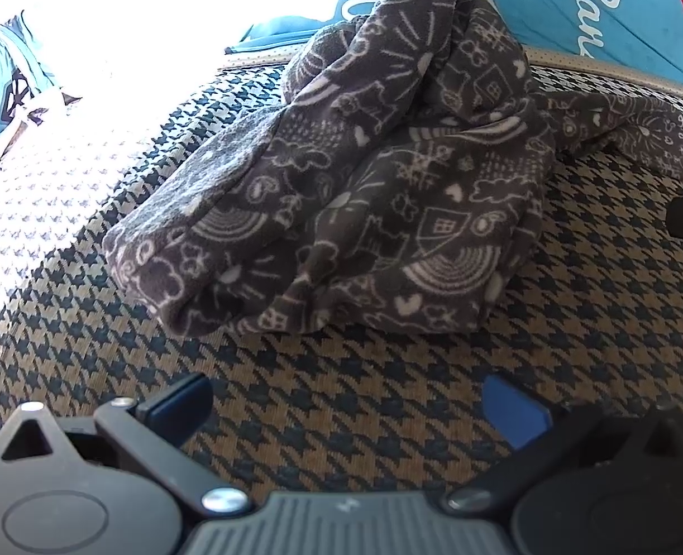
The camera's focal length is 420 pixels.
**Question:** Camera-to-point (658,86) range? No need to be exact. Tell me briefly.
**Answer:** It's about 15 inches away.

**Question:** Camera-to-point (482,422) range? No need to be exact. Tell me briefly.
**Answer:** It's about 8 inches away.

**Question:** Camera-to-point (648,250) range? No need to be exact. Tell me briefly.
**Answer:** It's about 10 inches away.

**Question:** Camera-to-point (286,41) range? No need to be exact. Tell me briefly.
**Answer:** It's about 18 inches away.

**Question:** Camera-to-point (144,12) range? No need to be exact. Tell me briefly.
**Answer:** It's about 18 inches away.

